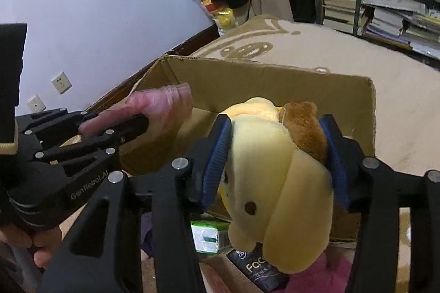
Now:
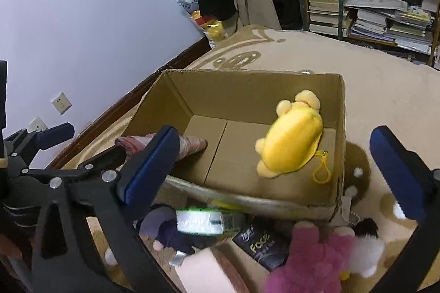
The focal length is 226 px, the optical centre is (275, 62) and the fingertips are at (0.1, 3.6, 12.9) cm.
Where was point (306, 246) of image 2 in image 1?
[311, 273]
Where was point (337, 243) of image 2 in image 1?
[344, 271]
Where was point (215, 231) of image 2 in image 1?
[208, 249]
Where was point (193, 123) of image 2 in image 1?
[193, 116]
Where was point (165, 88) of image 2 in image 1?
[162, 75]
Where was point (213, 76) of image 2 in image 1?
[219, 66]
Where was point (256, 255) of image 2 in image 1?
[253, 275]
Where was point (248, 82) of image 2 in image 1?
[260, 76]
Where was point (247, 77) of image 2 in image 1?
[258, 70]
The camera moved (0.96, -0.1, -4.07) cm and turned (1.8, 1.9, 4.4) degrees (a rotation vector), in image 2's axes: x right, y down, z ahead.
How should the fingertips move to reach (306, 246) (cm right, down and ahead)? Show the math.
In image 1: (311, 273)
Lens distortion: too large to triangulate
Estimated depth ≈ 15.5 cm
Right of the camera ≈ 2.9 cm
Down from the camera ≈ 17.0 cm
From the fingertips = (right, down, depth) - fingertips = (2.9, 17.0, 15.5) - (0.1, 3.6, 12.9) = (2.8, 13.4, 2.6) cm
Is that point where the fingertips would close? no
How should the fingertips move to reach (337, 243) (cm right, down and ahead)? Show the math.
In image 1: (344, 271)
Lens distortion: too large to triangulate
Estimated depth ≈ 15.2 cm
Right of the camera ≈ 5.7 cm
Down from the camera ≈ 16.7 cm
From the fingertips = (right, down, depth) - fingertips = (5.7, 16.7, 15.2) - (0.1, 3.6, 12.9) = (5.6, 13.1, 2.3) cm
Is that point where the fingertips would close? no
